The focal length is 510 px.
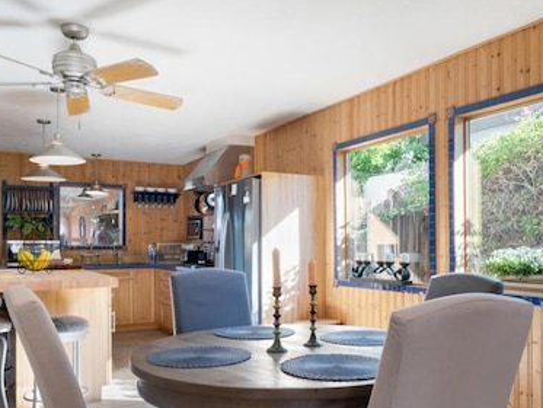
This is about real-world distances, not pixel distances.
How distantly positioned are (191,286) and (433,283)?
1.34 metres

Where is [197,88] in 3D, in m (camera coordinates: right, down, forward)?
(-0.60, -0.95, 4.37)

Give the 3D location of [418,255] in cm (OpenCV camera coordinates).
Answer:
(113, 40, 384)

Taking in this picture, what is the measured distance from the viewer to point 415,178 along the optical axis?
12.9 ft

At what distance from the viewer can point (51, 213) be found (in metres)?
7.46

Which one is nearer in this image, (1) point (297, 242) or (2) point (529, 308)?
(2) point (529, 308)

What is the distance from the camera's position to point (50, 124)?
573 centimetres

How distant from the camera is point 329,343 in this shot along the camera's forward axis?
2182mm

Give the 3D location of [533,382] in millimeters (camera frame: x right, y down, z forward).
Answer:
(1545, 1049, 2848)

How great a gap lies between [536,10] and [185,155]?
5.40 meters

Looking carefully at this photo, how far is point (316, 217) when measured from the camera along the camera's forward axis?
15.9 ft

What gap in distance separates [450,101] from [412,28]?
0.67 metres

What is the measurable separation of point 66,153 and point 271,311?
2.12 metres

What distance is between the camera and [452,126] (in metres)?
3.49

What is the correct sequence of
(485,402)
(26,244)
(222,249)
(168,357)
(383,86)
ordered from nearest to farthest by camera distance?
(485,402)
(168,357)
(383,86)
(222,249)
(26,244)

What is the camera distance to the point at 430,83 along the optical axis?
3713 millimetres

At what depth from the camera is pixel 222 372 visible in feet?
5.56

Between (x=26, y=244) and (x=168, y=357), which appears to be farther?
(x=26, y=244)

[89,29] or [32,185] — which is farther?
[32,185]

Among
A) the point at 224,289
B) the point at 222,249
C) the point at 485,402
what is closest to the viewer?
the point at 485,402

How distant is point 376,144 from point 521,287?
180 centimetres

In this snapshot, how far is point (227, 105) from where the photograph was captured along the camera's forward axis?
4.87m

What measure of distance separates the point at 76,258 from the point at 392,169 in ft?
17.2
